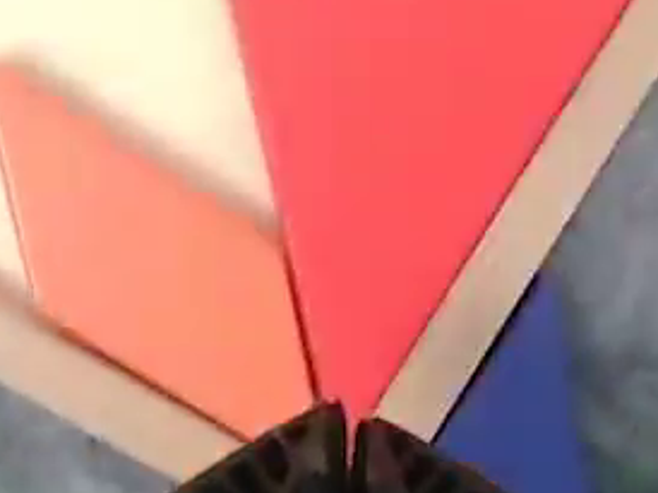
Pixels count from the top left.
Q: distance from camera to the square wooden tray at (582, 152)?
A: 15.6 centimetres
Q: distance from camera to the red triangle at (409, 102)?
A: 15.2 centimetres
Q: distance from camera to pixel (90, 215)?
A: 15.2 centimetres
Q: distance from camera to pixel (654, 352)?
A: 17.0 centimetres
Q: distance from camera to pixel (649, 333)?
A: 16.9 centimetres
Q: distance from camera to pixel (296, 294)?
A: 15.6 centimetres
